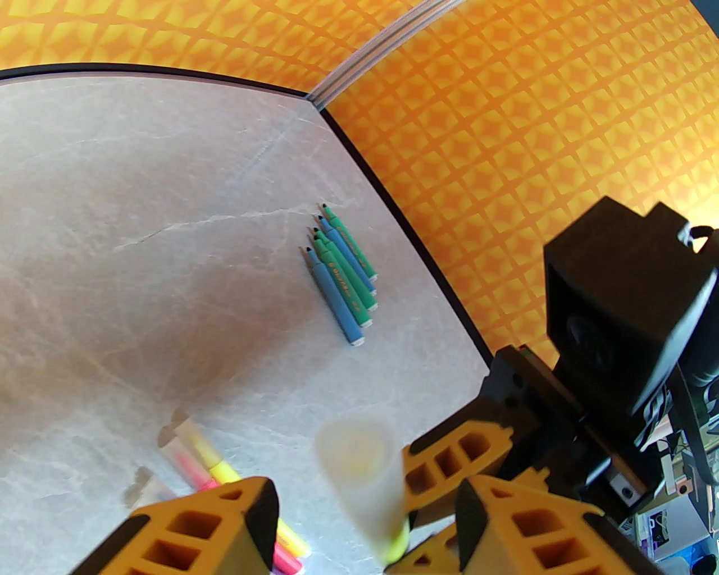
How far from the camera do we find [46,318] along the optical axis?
0.18m

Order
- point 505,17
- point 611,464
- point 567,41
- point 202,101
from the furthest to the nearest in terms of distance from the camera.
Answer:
point 505,17, point 567,41, point 202,101, point 611,464

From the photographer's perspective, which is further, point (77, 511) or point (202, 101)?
point (202, 101)

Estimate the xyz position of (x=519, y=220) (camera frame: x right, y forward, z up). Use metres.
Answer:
(0.312, 0.669, 0.156)

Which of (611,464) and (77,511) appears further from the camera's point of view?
(77,511)

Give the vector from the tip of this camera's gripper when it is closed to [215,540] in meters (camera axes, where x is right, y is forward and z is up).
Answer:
(-0.021, -0.036, 0.001)

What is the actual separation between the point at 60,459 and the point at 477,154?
752 millimetres

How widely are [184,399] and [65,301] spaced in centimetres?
11.0

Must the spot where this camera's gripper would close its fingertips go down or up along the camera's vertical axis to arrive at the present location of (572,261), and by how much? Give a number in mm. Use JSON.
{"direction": "up", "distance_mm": 55}

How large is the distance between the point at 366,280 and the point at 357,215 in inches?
5.90

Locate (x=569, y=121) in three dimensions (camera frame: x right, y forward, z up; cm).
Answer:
(39.8, 56.0, 34.0)

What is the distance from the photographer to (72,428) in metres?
0.16

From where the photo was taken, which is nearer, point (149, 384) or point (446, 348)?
point (149, 384)

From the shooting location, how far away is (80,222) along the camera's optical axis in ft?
0.73

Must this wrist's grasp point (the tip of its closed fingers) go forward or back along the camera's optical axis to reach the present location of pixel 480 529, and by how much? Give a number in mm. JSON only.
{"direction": "back", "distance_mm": 21}

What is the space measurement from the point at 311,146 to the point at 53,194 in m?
0.44

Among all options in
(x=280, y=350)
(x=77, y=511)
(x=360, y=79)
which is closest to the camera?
(x=77, y=511)

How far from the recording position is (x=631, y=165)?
1.742ft

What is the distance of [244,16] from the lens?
1.268 feet

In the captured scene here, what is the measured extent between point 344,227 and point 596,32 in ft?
2.13

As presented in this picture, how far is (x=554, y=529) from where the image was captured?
6.1cm

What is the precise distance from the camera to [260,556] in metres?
0.07

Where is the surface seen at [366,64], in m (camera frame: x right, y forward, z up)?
(0.018, 0.664, 0.491)

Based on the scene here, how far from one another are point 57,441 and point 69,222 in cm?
16.0

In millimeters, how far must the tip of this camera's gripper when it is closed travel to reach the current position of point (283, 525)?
179

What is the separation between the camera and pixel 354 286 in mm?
446

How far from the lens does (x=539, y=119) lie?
23.06 inches
